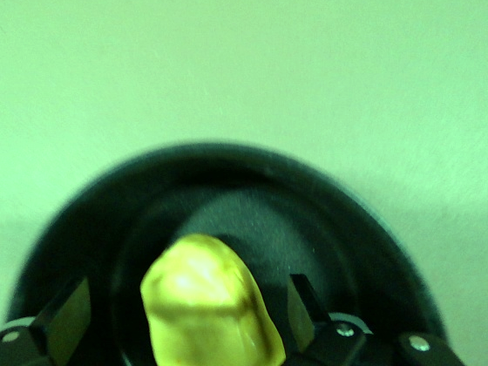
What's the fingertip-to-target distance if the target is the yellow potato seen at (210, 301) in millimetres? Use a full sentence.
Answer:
From the end effector fingertips to the yellow potato seen at (210, 301) it is 15 mm.
